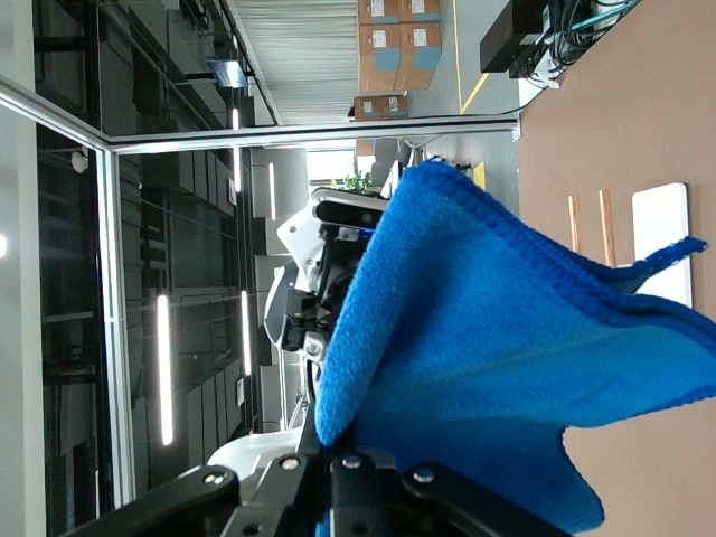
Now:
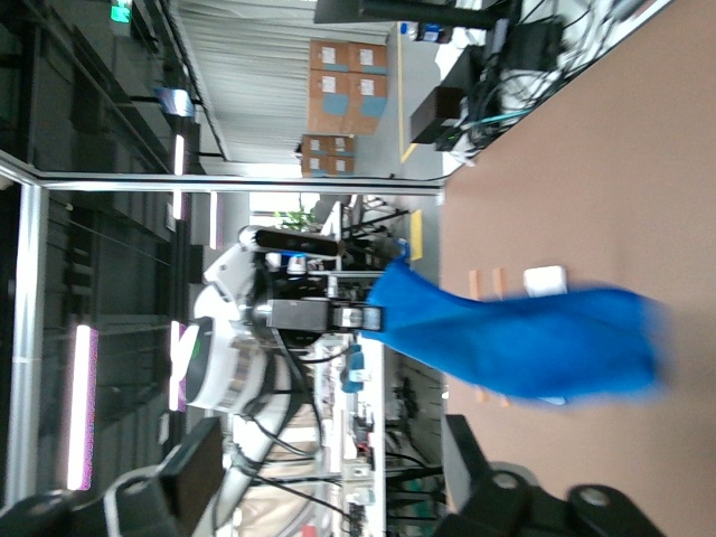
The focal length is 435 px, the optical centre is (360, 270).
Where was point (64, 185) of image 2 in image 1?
[132, 148]
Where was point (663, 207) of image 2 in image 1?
out of view
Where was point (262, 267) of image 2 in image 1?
moved
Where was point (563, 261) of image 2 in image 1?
[682, 176]
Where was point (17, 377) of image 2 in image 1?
[108, 337]
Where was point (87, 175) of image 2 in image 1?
[153, 136]
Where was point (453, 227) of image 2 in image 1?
[534, 162]
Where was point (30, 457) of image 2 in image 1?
[127, 410]
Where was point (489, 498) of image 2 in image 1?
on the gripper
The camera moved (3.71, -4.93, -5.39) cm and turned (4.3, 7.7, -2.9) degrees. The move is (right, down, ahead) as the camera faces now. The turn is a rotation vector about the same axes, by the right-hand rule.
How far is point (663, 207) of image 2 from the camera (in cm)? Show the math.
Match in image 1: out of view, so can't triangulate
Estimated depth ≈ 53.0 cm
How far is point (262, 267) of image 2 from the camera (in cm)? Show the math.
Match in image 1: it moved, so can't triangulate
Estimated depth ≈ 42.9 cm
